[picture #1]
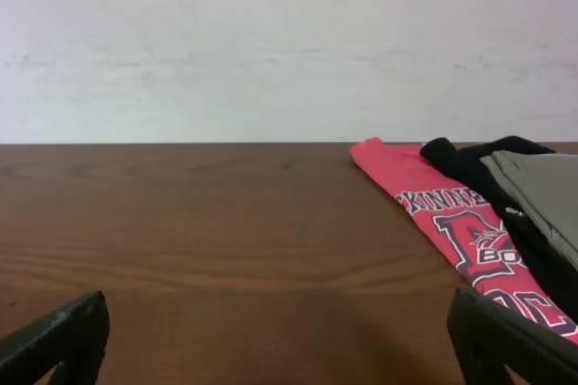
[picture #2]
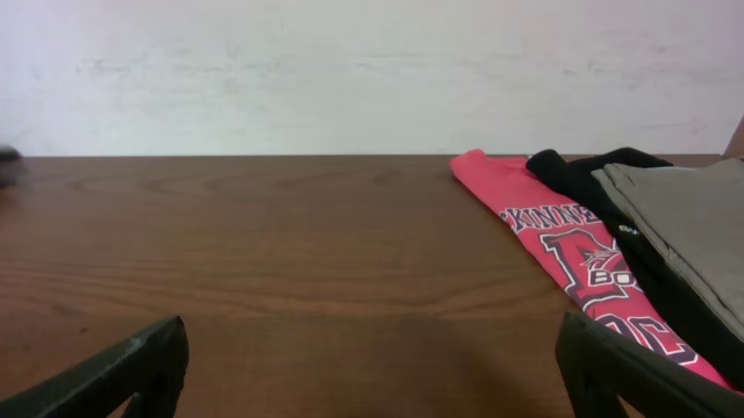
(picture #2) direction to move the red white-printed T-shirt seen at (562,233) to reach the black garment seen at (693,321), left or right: right
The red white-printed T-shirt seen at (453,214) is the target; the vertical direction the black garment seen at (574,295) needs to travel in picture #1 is up.
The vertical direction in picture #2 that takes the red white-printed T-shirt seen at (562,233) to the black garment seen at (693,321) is down.
